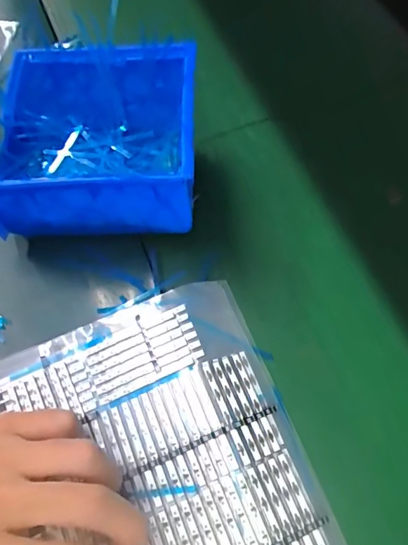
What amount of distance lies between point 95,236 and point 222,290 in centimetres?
9.7

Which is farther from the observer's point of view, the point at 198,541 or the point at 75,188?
the point at 75,188

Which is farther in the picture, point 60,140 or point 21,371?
point 60,140

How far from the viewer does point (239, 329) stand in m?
0.29

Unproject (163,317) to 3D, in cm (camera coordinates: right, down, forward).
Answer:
(-2.6, 2.9, 28.4)

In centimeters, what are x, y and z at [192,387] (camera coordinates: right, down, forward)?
(-0.7, 6.8, 25.9)

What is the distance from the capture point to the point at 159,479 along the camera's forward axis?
24.1 cm

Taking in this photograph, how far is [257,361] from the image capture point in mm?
278

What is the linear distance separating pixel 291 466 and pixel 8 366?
0.18 metres

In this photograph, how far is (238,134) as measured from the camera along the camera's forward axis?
14.49 inches

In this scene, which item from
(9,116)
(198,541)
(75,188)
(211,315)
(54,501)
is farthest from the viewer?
(9,116)

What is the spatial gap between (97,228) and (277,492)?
20.1 cm

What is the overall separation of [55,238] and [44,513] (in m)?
0.18

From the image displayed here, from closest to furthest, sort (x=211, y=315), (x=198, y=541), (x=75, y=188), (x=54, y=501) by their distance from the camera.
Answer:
1. (x=54, y=501)
2. (x=198, y=541)
3. (x=75, y=188)
4. (x=211, y=315)

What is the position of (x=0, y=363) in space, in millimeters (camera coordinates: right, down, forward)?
(-129, 58, 283)

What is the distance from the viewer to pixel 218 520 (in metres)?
0.23

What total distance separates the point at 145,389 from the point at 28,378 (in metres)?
0.07

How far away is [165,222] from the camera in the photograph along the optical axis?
29.8 cm

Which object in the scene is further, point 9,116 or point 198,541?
point 9,116

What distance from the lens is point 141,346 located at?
0.28 meters

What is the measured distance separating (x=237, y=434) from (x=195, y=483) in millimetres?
35

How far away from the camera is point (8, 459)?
21.6cm

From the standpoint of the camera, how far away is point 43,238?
319 millimetres
